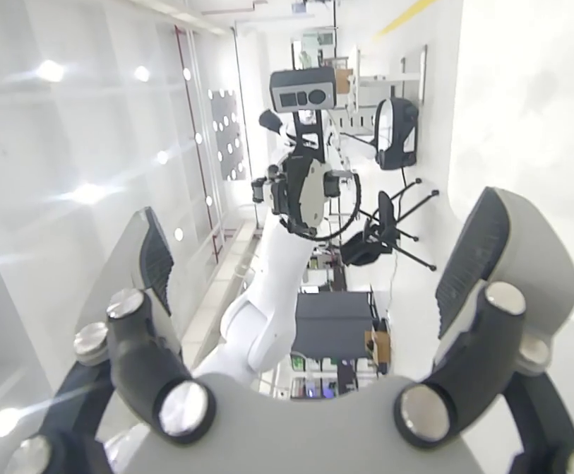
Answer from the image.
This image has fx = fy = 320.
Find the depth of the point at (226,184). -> 772.6 cm
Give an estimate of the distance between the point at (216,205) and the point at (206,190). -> 43.3 cm
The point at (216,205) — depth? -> 754.9 cm
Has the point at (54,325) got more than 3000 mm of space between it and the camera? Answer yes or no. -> yes
